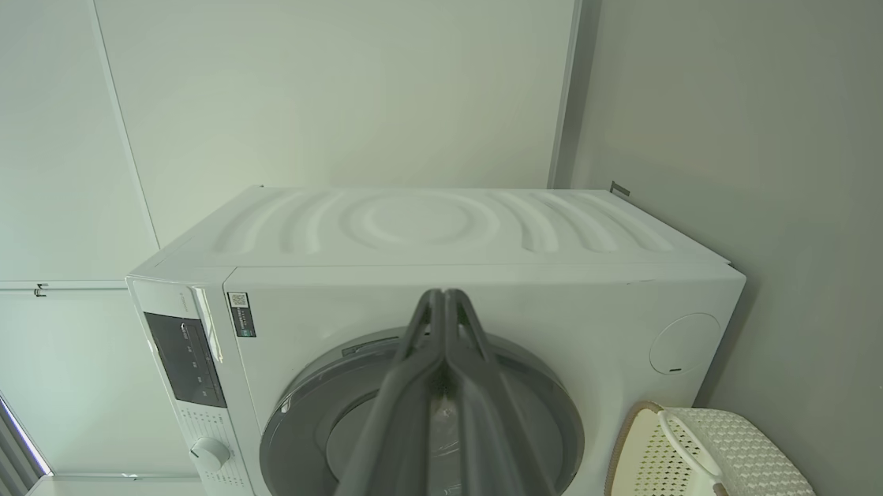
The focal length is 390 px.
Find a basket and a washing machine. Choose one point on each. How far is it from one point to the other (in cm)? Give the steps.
Basket: pixel (727, 484), depth ≈ 42.4 cm
Washing machine: pixel (278, 292), depth ≈ 45.2 cm
Gap across the image ≈ 55.5 cm
Depth gap = 45.2 - 42.4 = 2.8 cm
Straight-line distance = √(gap across the image² + depth gap²) = √(55.5² + 2.8²) = 55.6 cm
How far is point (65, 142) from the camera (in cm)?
100.9
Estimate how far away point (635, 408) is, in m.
0.578
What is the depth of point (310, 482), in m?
0.603
